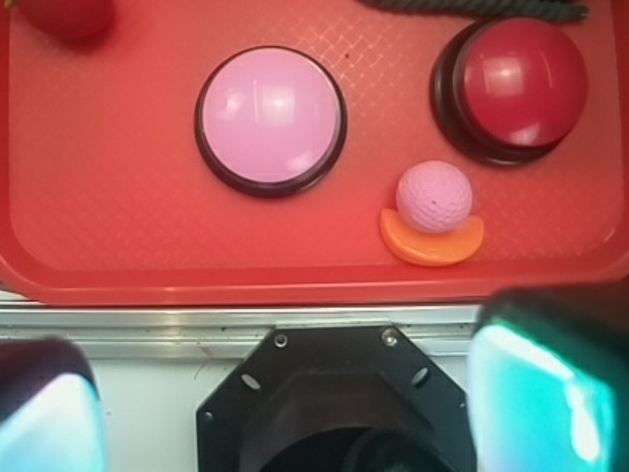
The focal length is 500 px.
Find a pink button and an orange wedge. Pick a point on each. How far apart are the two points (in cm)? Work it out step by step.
Pink button: pixel (269, 120), depth ≈ 25.4 cm
Orange wedge: pixel (431, 241), depth ≈ 27.2 cm
Difference across the image ≈ 10.9 cm
Depth difference = 27.2 − 25.4 = 1.8 cm
Straight-line distance = √(difference across the image² + depth difference²) = √(10.9² + 1.8²) = 11.0 cm
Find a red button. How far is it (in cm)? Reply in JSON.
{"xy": [519, 85], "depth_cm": 25.4}
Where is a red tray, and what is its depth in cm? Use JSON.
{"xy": [105, 259], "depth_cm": 28.3}
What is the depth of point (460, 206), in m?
0.254
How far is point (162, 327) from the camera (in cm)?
27.9
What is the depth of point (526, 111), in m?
0.256
